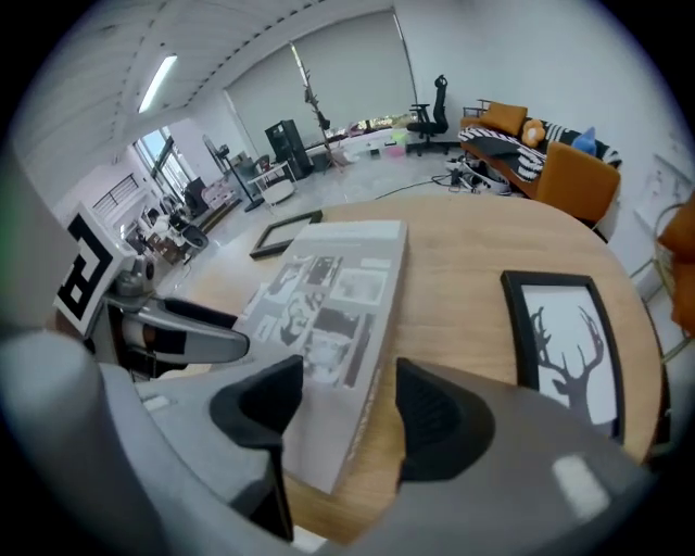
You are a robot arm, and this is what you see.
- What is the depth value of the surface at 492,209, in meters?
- 0.23 m
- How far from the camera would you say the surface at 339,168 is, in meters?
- 2.37 m
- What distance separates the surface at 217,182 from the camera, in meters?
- 3.14 m
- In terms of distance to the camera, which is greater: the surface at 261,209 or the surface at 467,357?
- the surface at 261,209
